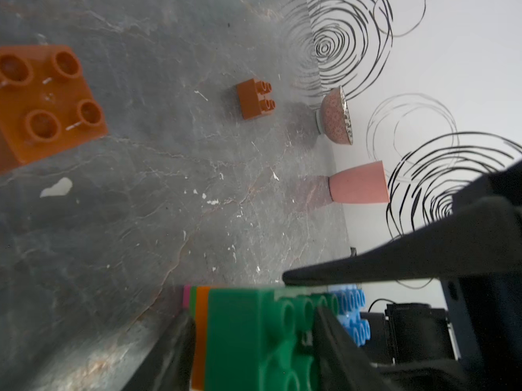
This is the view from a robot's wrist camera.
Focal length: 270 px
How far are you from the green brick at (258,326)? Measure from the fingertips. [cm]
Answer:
2.5 cm
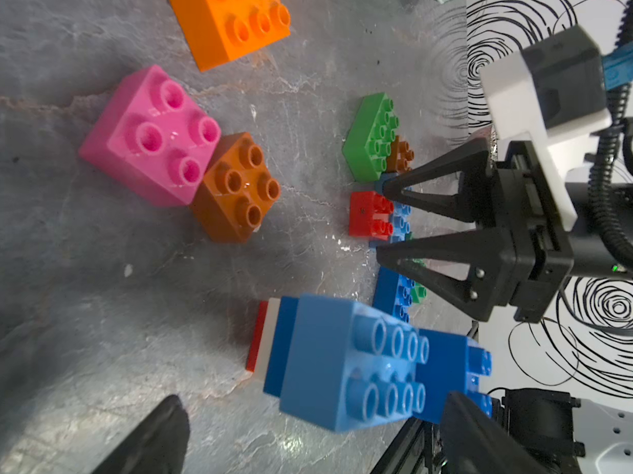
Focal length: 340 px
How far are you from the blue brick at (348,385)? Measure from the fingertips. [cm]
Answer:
1.2 cm
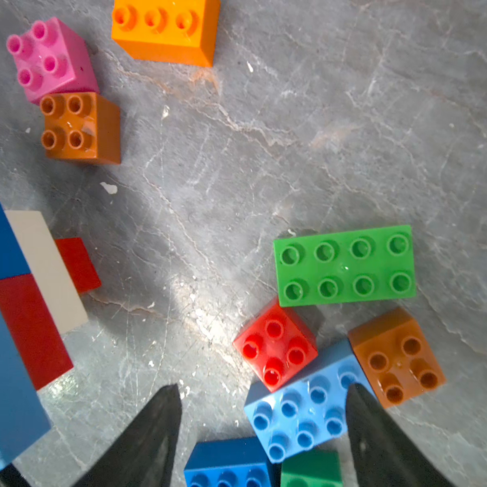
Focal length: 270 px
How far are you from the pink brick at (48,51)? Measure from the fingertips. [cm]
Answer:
19.0 cm
